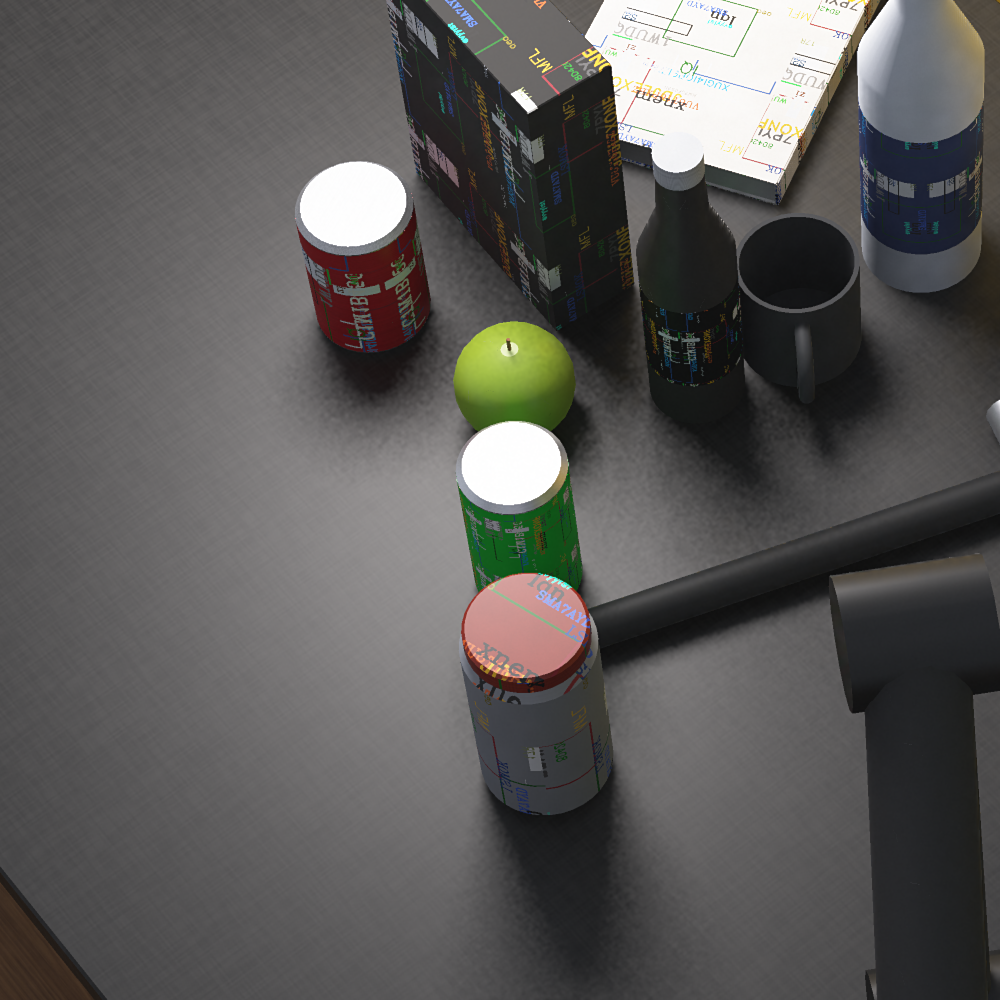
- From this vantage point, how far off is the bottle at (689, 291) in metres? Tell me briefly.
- It's 2.29 m away.
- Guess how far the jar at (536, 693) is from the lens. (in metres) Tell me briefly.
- The depth is 2.15 m.
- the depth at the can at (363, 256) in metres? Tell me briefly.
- 2.37 m from the camera.
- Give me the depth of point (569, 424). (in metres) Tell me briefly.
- About 2.41 m.
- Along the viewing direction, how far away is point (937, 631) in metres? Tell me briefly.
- Its depth is about 1.76 m.
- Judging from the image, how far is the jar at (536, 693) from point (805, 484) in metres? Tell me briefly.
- Around 0.30 m, point to point.
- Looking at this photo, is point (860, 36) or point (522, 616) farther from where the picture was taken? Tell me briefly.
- It would be point (860, 36).
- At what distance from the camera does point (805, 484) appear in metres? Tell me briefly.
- Roughly 2.37 m.
